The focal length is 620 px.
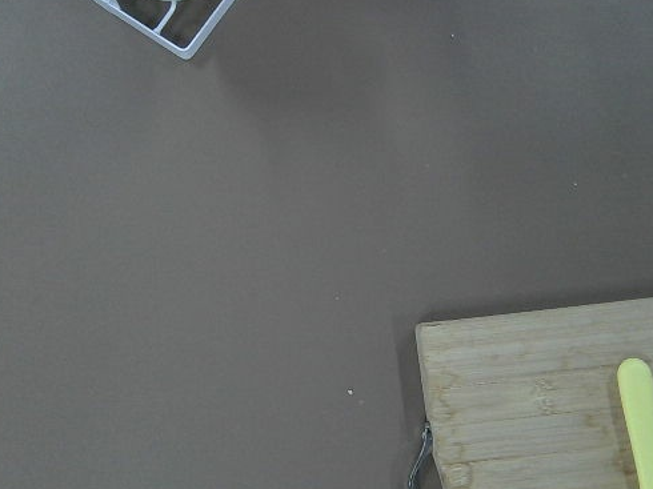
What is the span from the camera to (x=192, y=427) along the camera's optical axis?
1.291 ft

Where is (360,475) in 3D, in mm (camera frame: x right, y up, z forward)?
(21, -144, 396)

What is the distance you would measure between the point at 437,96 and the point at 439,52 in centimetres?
3.3

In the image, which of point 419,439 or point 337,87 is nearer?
point 419,439

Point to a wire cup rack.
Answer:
(173, 24)

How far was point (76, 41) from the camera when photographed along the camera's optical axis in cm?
42.3

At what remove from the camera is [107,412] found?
391mm

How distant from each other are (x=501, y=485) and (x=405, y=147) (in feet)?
0.730

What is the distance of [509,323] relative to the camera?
0.399 meters

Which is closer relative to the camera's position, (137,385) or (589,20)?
(137,385)

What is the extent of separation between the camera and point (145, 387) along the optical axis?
395 mm

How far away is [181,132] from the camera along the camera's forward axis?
41.9cm

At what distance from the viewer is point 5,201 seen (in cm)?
40.5

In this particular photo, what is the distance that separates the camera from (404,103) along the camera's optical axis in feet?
1.415

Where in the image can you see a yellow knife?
[640,443]

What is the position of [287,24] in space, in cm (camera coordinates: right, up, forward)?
(-2.8, 15.6, 43.4)

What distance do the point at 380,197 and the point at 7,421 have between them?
27.9 cm

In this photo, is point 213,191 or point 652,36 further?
point 652,36

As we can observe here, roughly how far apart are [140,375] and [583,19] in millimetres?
394
